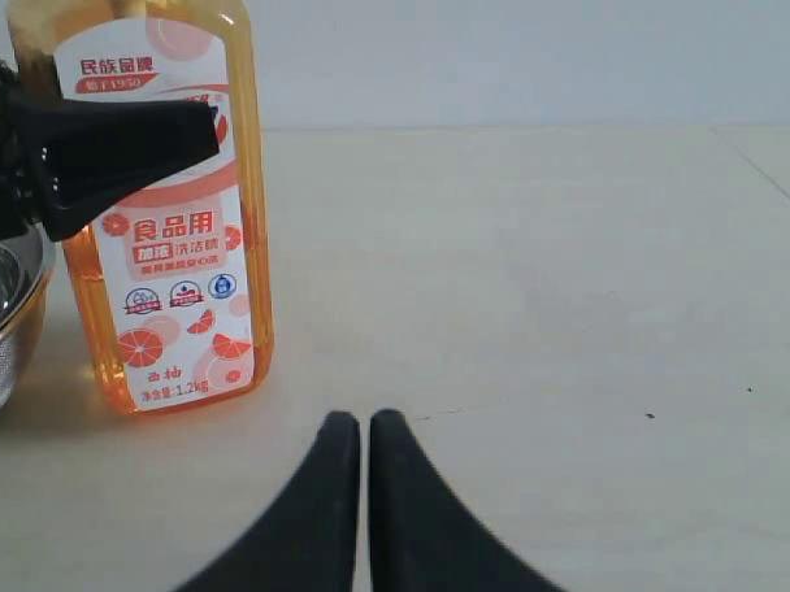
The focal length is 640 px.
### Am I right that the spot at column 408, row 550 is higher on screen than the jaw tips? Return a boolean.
false

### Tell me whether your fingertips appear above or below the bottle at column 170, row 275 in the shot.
below

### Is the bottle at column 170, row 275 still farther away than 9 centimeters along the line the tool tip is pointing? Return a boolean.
true

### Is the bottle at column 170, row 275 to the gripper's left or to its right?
left

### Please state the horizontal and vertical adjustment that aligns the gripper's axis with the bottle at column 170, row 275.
8.8 centimeters left; 2.5 centimeters down

